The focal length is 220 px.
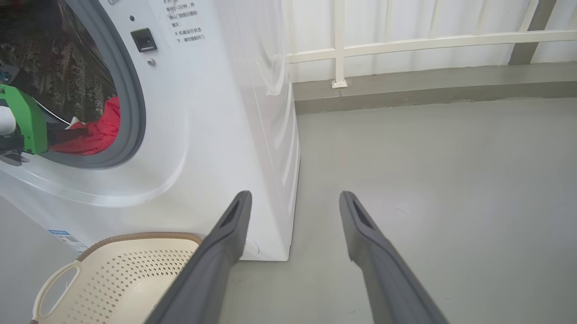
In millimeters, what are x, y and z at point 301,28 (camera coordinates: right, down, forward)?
(56, -640, 943)

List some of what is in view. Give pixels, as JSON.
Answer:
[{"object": "grey rubber ring", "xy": [131, 113]}]

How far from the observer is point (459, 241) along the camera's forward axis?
18.28 inches

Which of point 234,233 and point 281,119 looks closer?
point 234,233

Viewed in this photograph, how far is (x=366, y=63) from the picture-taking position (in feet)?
3.444

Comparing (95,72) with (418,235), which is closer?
(418,235)

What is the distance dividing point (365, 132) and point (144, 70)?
0.757 m

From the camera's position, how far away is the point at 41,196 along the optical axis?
0.403 m

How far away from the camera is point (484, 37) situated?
0.862 m

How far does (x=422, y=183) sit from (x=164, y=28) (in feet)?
2.126

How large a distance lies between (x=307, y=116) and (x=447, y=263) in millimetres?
781

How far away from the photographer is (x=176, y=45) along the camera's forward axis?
21.2cm

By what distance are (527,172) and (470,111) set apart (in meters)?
0.370

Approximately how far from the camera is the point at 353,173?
679 mm

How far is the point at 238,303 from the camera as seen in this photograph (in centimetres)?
44.1

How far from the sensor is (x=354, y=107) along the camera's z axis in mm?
980

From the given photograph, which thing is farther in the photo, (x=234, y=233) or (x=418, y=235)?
(x=418, y=235)

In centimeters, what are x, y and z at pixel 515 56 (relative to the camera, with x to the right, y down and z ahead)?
(105.5, -56.4, 97.1)
